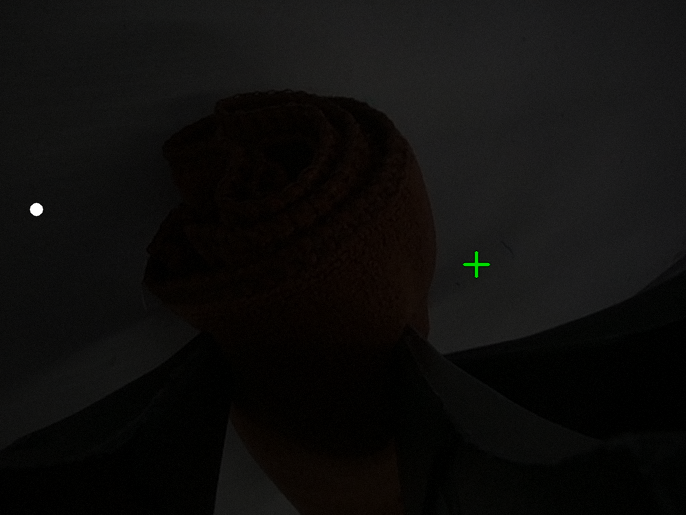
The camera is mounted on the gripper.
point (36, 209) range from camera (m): 0.123
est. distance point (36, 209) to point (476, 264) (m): 0.210
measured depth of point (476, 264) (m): 0.278
